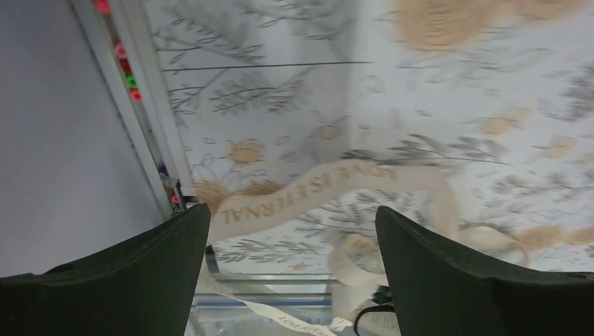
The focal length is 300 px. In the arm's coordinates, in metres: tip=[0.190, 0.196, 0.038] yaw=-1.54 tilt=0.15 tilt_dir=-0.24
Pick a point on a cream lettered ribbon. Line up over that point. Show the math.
Cream lettered ribbon: at (248, 215)
Where the gripper would land: (292, 159)
Error right in the image ~ -0.030 m
Error up in the image ~ -0.043 m
Image right, in the arm's axes = (cos(yaw), sin(yaw)) = (cos(-1.54), sin(-1.54)) = (0.031, -1.000)
Image up, in the arm's axes = (-sin(yaw), cos(yaw)) = (1.000, 0.031)
Move = error right * image right + error up * image up = -0.030 * (0.031, -1.000) + (-0.043) * (1.000, 0.031) = (-0.044, 0.029) m
Goal = tip + move = (0.190, 0.196) + (-0.044, 0.029) = (0.146, 0.225) m
Distance to move = sqrt((-0.044)**2 + 0.029**2) = 0.053 m
Lined up before the move (within 0.02 m)? 0.053 >= 0.02, so no
